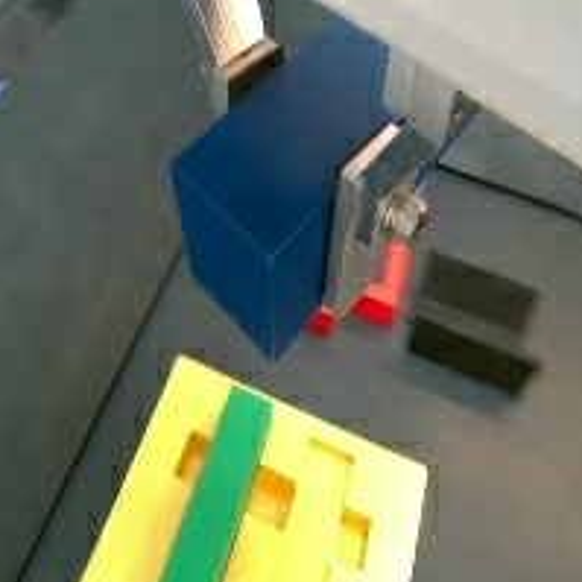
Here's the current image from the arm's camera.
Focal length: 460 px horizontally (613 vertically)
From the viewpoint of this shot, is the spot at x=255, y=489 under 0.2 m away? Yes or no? No.
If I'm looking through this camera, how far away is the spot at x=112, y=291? 0.46 m.
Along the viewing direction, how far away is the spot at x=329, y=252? 0.14 m.
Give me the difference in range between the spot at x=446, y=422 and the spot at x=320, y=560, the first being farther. 0.11 m.
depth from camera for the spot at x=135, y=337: 0.48 m.
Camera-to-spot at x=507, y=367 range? 0.46 m.
